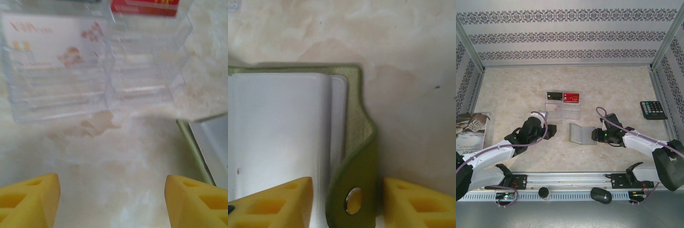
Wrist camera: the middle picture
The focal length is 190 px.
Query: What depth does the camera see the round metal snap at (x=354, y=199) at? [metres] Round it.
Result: Estimated at 0.07 metres.
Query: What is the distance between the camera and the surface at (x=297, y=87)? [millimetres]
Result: About 101 millimetres from the camera.
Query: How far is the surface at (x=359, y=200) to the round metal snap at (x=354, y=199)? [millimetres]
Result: Close to 4 millimetres.
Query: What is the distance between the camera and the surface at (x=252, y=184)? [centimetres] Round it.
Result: It's 12 centimetres away.
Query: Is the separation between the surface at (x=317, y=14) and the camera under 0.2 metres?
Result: yes
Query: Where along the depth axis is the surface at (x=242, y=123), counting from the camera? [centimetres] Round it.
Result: I'd estimate 12 centimetres.
